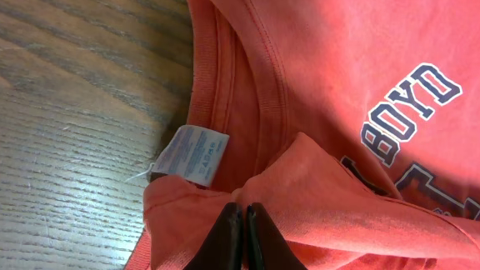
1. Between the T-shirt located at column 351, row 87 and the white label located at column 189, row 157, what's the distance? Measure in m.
Close to 0.117 m.
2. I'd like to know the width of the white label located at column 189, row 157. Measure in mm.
I'd say 30 mm.
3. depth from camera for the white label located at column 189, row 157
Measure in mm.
I'd say 148 mm.
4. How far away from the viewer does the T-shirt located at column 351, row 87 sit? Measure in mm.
Close to 184 mm.
